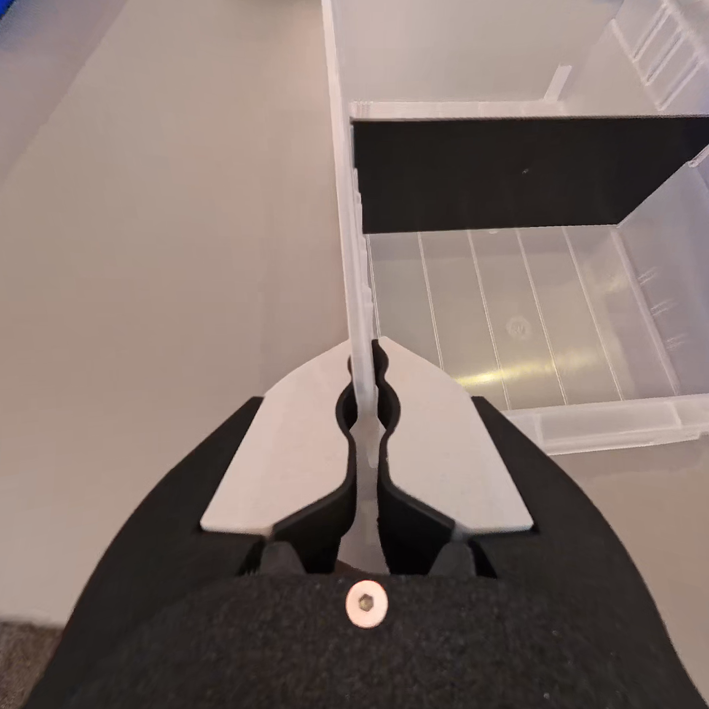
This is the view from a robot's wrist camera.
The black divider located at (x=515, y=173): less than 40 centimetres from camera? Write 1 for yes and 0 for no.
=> 1
